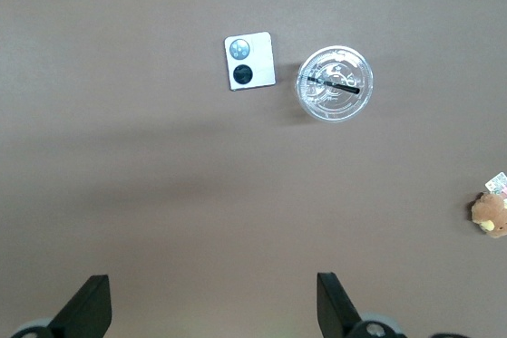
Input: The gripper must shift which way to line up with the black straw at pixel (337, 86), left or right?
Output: Right
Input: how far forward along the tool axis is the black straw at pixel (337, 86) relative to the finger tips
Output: About 11.7 in
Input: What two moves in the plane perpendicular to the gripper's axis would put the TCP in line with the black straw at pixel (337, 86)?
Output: Right: 5.6 in; up: 4.3 in
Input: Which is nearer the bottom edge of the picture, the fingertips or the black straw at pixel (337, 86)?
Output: The fingertips
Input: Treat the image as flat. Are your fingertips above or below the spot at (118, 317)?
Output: Above
